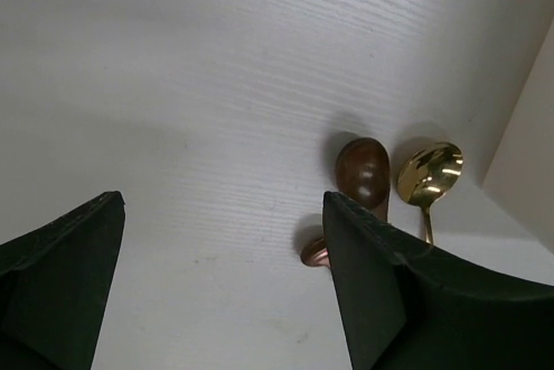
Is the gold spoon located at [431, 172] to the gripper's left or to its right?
right
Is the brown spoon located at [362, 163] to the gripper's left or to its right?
right
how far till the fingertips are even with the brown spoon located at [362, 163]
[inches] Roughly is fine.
2 inches
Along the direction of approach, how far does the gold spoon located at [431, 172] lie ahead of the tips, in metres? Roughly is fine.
0.06 metres
